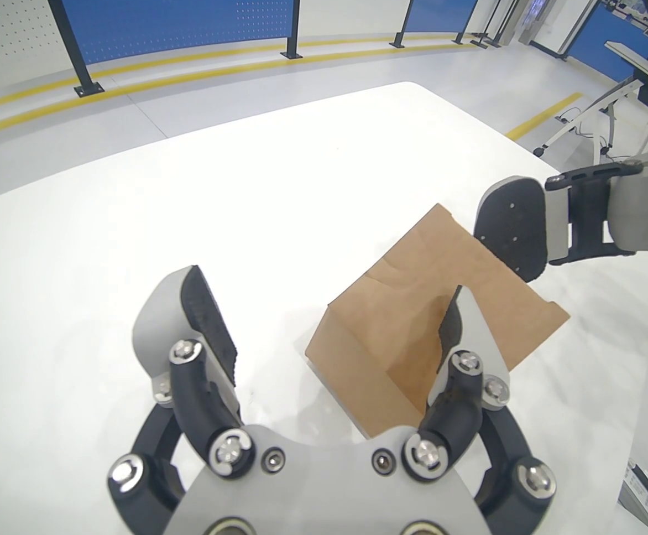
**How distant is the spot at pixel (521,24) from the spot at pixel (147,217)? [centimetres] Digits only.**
672.8

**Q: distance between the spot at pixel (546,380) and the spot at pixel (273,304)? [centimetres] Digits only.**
26.4

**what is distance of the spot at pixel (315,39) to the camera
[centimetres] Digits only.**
236.1

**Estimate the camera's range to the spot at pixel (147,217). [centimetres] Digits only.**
27.0

